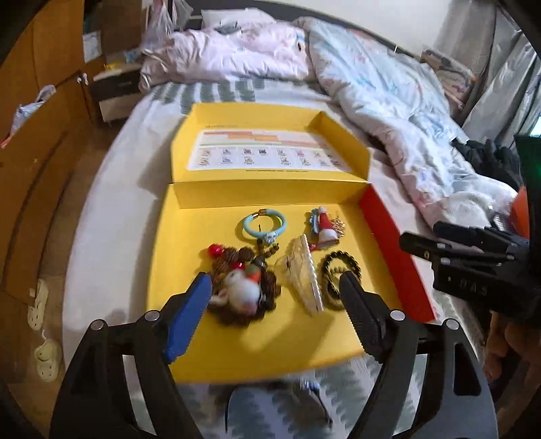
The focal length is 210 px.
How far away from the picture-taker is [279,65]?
2.171 feet

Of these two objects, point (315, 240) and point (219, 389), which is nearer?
point (219, 389)

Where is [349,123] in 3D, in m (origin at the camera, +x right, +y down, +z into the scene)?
(0.248, -0.312, 0.585)

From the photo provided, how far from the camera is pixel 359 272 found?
0.271 meters

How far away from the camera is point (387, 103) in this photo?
2.282 feet

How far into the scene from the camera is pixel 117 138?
41.4 centimetres

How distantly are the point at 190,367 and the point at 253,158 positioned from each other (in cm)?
31.6

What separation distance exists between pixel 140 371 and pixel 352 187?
36.1 centimetres

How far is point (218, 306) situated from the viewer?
0.688 feet

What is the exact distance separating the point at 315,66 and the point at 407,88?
650 mm

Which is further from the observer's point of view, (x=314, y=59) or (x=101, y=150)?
(x=101, y=150)

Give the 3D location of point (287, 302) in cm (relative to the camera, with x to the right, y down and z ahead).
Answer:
(2.0, 10.0, 24.0)

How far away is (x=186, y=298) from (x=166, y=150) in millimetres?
374

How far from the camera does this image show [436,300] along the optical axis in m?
0.271

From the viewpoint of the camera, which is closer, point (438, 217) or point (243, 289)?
point (243, 289)

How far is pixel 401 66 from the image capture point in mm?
859

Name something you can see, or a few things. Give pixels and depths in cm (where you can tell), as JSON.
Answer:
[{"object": "blue ring bracelet", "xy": [265, 225]}, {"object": "box lid", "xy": [270, 152], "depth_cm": 35.9}, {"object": "rumpled duvet", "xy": [389, 101], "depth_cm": 71.9}, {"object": "white plush", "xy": [239, 287], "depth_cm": 20.5}, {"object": "red Santa-hat clip", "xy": [324, 227], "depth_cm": 29.7}, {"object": "yellow box", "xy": [175, 269], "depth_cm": 24.8}]

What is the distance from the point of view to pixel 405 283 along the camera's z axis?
247 millimetres
